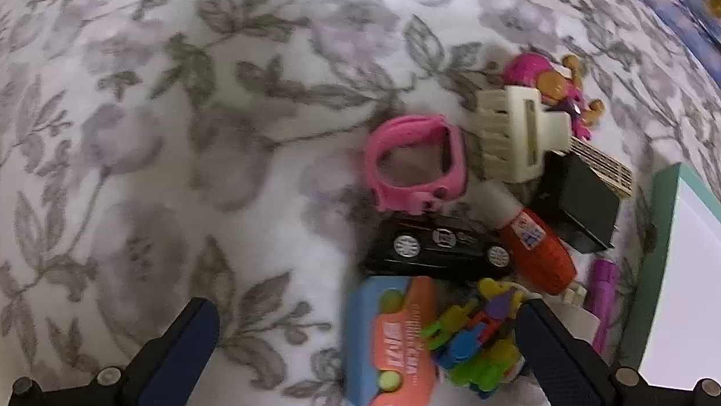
Estimate the pink watch @ (415, 127)'s real width, not how big it looks in the image.
[a] 9.0 cm
[b] 4.8 cm
[c] 17.0 cm
[d] 32.0 cm
b
I'd like to know the width of the black toy car @ (441, 247).
[a] 1.3 cm
[b] 2.9 cm
b
how far away is the orange bottle @ (543, 260) from the camera in this shot
[a] 17.1 cm
[b] 7.9 cm
a
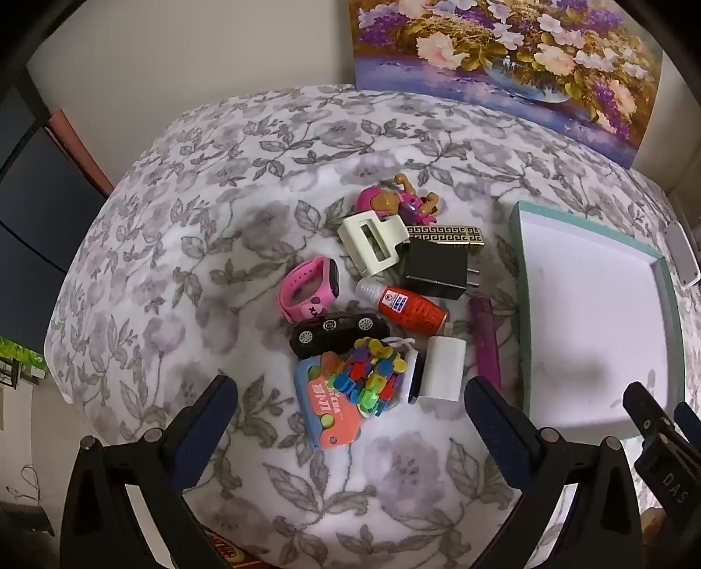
how far away is the grey floral fleece cover @ (246, 188) from the camera in this shot
[a] 30.5 cm
[b] 16.8 cm
[c] 5.1 cm
[d] 9.2 cm
a
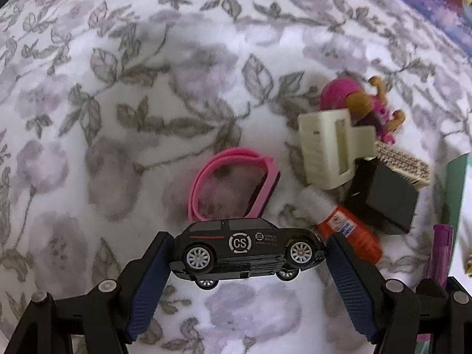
how far away is the pink watch @ (234, 155) from the camera in this shot
[a] 17.0 cm
[b] 30.9 cm
a
